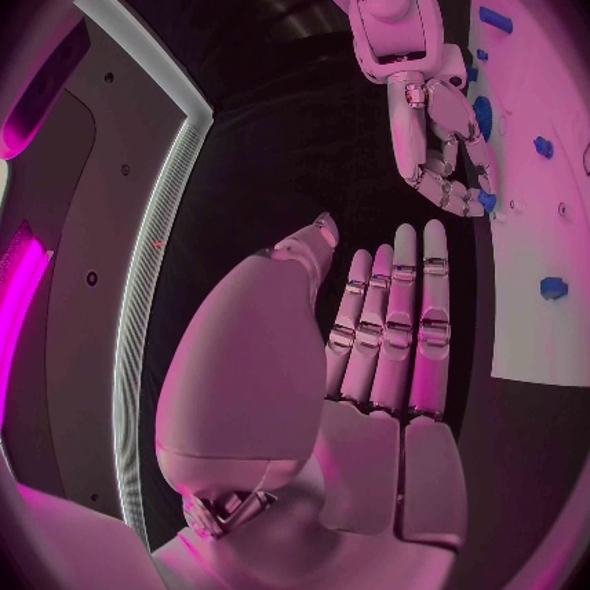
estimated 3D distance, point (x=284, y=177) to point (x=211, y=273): 20.3 in
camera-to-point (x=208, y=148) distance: 51.0 in
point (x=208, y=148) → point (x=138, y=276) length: 38.9 in
